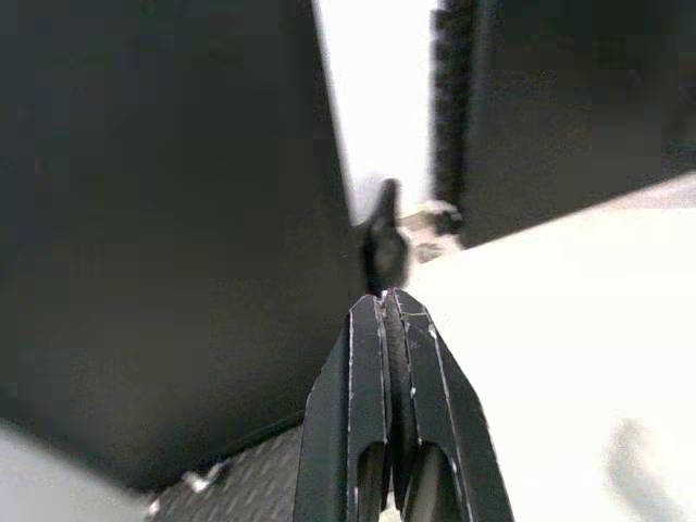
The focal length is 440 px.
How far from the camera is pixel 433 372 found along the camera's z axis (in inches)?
3.05

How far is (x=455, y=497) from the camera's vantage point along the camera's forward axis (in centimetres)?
6.4

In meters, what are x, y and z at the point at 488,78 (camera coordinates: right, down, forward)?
(0.249, -0.326, 0.808)

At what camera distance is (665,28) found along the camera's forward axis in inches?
32.06

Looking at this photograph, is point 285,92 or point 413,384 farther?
point 285,92

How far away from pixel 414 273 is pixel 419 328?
989 mm

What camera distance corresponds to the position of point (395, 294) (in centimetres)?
11.2

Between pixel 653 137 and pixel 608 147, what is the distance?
0.117m

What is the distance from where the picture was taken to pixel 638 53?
830 millimetres

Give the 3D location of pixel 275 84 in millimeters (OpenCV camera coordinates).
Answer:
(-64, -146, 375)

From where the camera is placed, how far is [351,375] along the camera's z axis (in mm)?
77

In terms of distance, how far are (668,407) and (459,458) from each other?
0.963 meters

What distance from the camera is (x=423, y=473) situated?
69 millimetres

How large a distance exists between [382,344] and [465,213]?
961 mm

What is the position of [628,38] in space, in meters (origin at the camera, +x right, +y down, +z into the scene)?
(0.502, -0.399, 0.808)

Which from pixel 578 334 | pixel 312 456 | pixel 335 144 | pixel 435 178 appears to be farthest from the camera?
pixel 435 178

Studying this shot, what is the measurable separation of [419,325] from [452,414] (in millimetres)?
20

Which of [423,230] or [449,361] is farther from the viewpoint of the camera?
[423,230]

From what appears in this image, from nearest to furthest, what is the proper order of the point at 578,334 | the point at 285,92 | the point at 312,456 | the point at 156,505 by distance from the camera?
the point at 312,456 < the point at 285,92 < the point at 156,505 < the point at 578,334

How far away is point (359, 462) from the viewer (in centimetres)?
6.5

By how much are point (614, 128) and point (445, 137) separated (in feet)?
1.173

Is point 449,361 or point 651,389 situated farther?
point 651,389

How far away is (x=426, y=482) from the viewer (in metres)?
0.069
